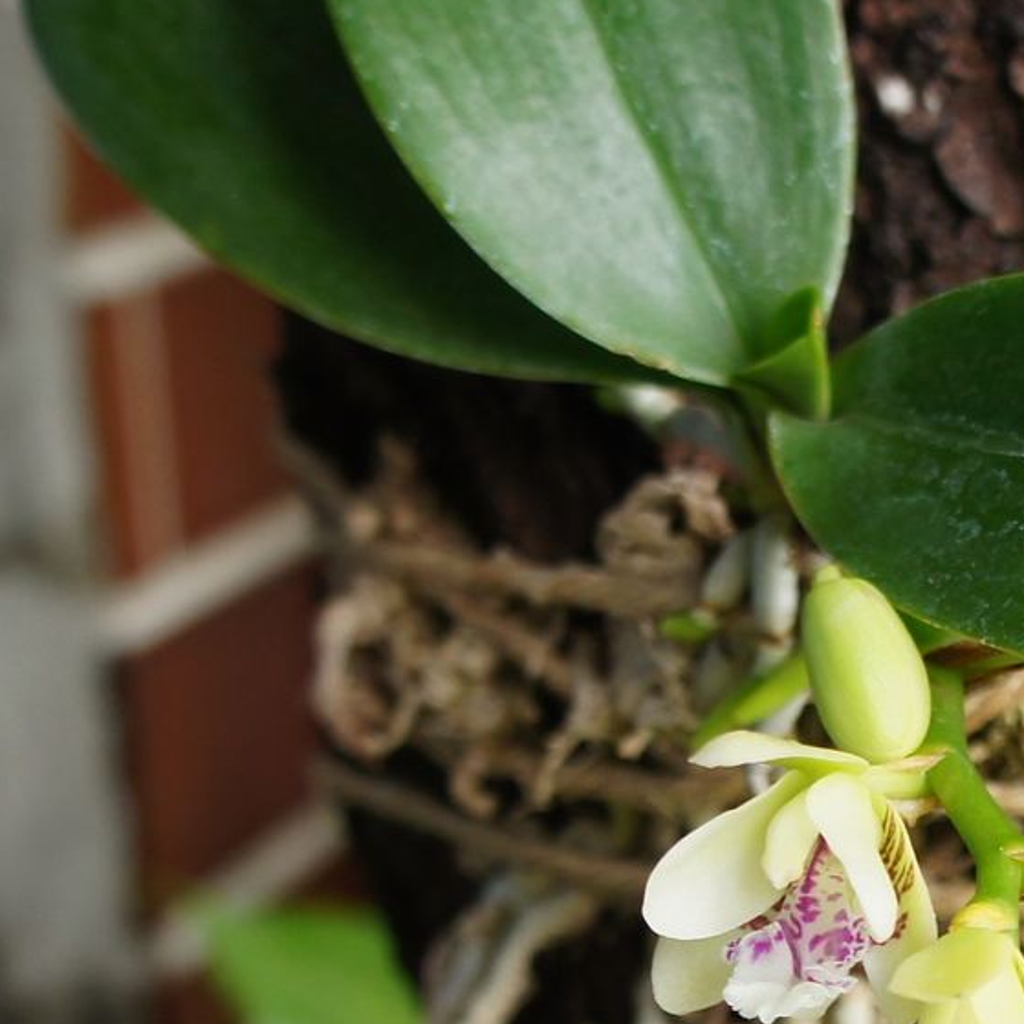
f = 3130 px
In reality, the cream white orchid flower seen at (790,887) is 2 centimetres wide.
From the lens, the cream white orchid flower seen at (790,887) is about 25 centimetres away.
